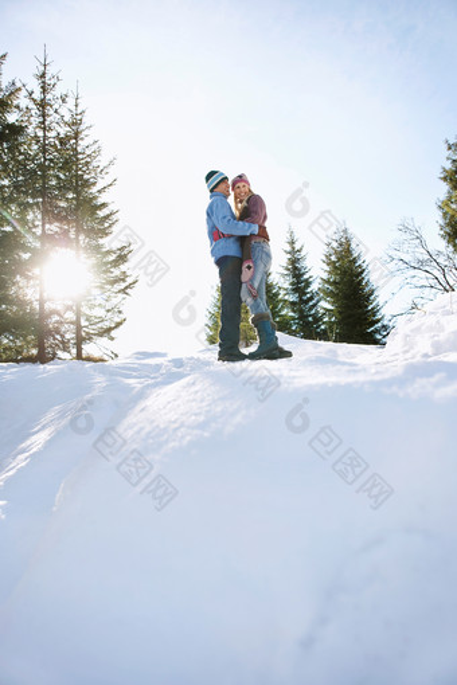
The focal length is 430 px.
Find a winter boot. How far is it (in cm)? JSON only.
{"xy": [265, 337], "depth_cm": 398.2}
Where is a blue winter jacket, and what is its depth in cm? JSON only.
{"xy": [225, 227], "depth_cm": 383.1}
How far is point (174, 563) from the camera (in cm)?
173.9
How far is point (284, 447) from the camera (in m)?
2.003
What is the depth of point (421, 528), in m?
1.662
